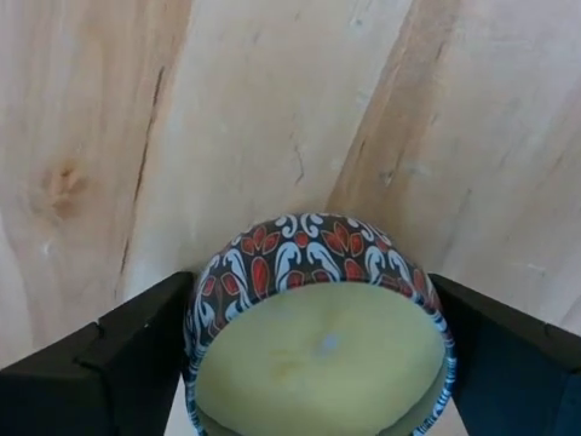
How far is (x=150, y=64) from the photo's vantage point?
8.4 cm

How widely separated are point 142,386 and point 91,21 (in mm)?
75

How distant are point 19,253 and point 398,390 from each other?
0.10 metres

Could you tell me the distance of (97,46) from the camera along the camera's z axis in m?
0.08

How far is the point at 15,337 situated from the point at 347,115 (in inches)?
4.45

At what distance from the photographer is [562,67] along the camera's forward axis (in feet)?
0.31

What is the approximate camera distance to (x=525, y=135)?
9.9 centimetres

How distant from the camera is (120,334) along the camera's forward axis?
6.8 centimetres

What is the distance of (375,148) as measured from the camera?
0.10 metres

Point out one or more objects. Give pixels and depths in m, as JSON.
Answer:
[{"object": "round patterned candle tin", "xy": [317, 345], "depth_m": 0.093}]

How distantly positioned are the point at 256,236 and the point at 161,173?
0.094 ft

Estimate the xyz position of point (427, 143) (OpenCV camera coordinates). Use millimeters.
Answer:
(34, -18, 98)

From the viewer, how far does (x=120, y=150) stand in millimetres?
91

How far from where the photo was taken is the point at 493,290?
118mm

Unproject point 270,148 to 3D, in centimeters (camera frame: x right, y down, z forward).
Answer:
(-0.5, -1.7, 9.4)
